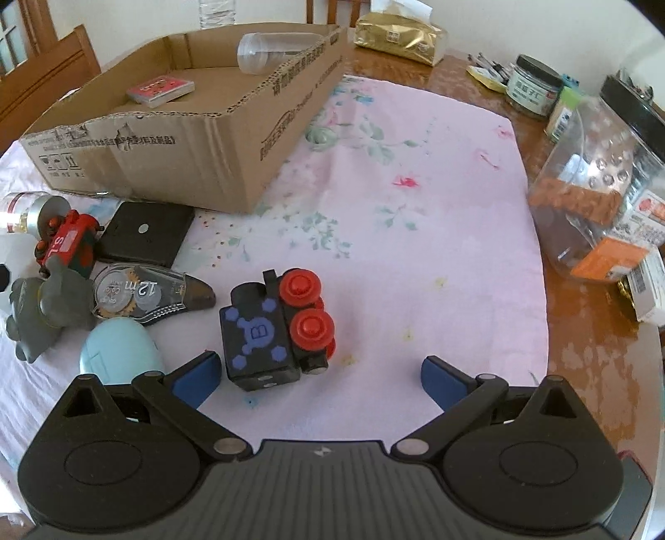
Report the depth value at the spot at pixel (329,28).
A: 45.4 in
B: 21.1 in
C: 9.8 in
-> C
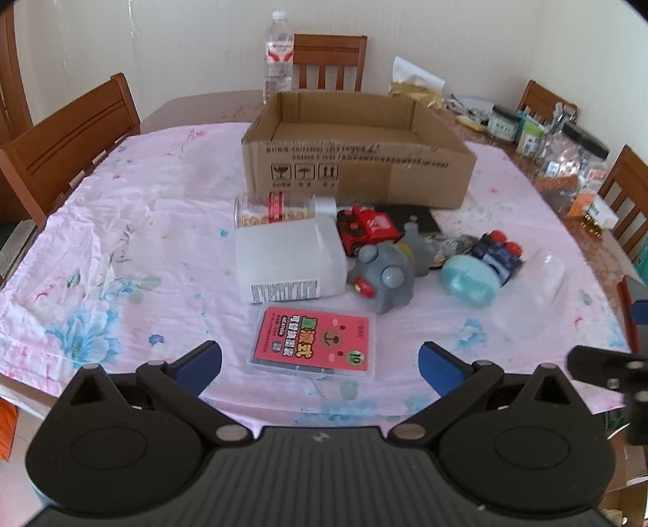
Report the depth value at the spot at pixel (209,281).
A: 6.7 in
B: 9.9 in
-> B
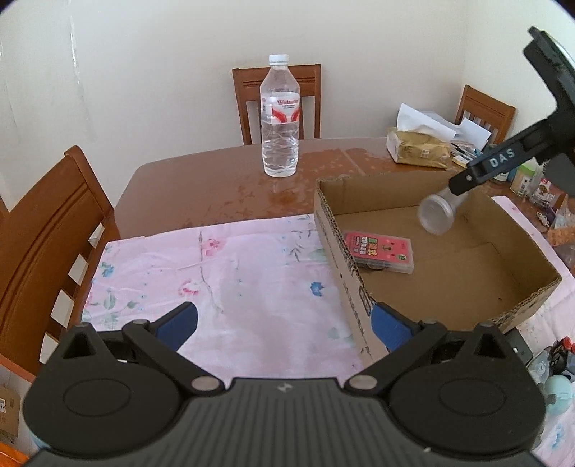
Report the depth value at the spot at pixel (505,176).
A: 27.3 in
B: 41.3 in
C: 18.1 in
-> C
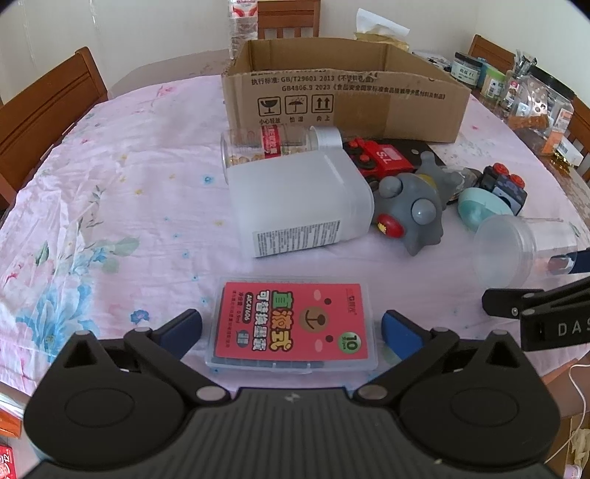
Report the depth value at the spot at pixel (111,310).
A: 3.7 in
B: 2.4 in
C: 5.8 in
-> C
